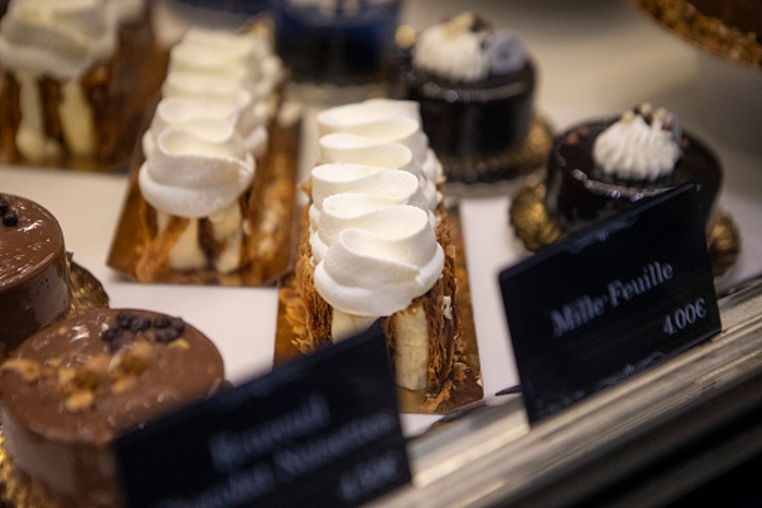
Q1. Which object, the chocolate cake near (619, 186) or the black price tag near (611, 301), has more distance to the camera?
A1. the chocolate cake

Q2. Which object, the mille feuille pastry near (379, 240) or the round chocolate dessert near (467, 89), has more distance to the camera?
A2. the round chocolate dessert

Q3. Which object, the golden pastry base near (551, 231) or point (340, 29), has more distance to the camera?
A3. point (340, 29)

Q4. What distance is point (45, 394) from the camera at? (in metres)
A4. approx. 0.424 metres

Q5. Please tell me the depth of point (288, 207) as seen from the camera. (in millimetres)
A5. approx. 580 millimetres

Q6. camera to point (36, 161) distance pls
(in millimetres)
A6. approx. 576 millimetres

